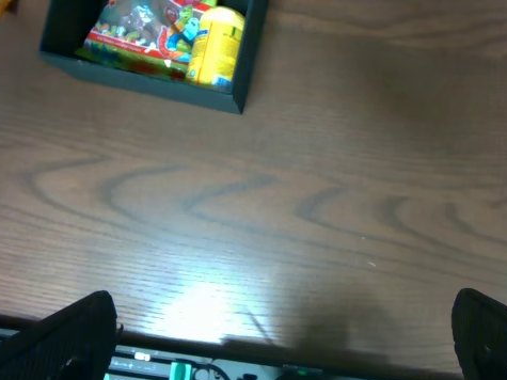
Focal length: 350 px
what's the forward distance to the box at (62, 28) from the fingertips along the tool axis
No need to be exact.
Roughly 33cm.
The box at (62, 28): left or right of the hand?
Left.
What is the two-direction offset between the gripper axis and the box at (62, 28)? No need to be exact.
23cm to the left, 8cm up.
